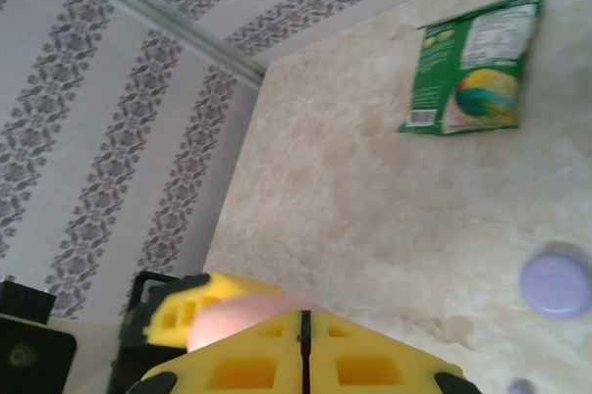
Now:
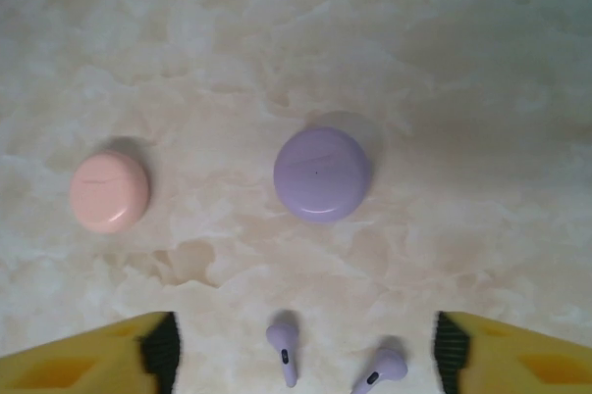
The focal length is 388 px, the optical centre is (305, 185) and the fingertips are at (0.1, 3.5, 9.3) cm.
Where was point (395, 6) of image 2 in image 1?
out of view
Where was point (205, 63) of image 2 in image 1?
[477, 202]
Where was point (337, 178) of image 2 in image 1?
[568, 290]
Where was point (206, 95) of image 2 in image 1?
[476, 223]
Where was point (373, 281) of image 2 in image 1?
out of view
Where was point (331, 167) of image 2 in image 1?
[566, 282]
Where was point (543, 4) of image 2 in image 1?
out of view
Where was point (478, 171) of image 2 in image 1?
out of view
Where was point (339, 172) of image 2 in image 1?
[571, 286]
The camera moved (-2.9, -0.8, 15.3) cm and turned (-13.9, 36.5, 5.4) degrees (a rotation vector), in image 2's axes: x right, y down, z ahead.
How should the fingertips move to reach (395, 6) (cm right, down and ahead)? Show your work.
Same point in image 1: out of view, so can't triangulate
Depth ≈ 20.9 cm
Right of the camera ≈ 4.9 cm
Down from the camera ≈ -9.8 cm
From the fingertips = (right, down, depth) − fingertips = (4.9, -9.8, 20.9) − (0.1, 3.5, 9.3) = (4.8, -13.3, 11.6) cm
Would closing now pinch that exact spot? no
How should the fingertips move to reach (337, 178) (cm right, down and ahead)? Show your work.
Same point in image 1: (568, 290)
Lens distortion: too large to triangulate
Depth ≈ 18.8 cm
Right of the camera = (x − centre x) × depth ÷ focal length = (337 − 305) × 18.8 ÷ 388 = 1.6 cm
Down from the camera = (y − centre y) × depth ÷ focal length = (178 − 185) × 18.8 ÷ 388 = -0.3 cm
From the fingertips = (right, down, depth) − fingertips = (1.6, -0.3, 18.8) − (0.1, 3.5, 9.3) = (1.5, -3.8, 9.5) cm
Would closing now pinch that exact spot? no
